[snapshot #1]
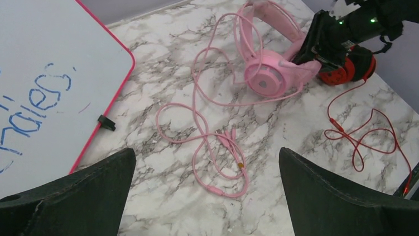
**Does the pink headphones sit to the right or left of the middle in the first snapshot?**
right

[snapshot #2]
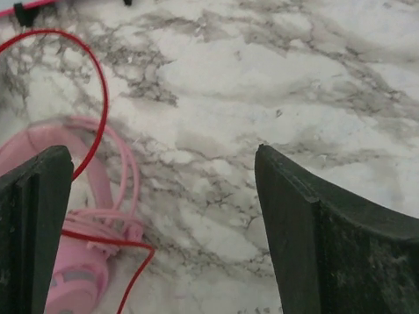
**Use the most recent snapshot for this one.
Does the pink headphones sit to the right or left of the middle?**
left

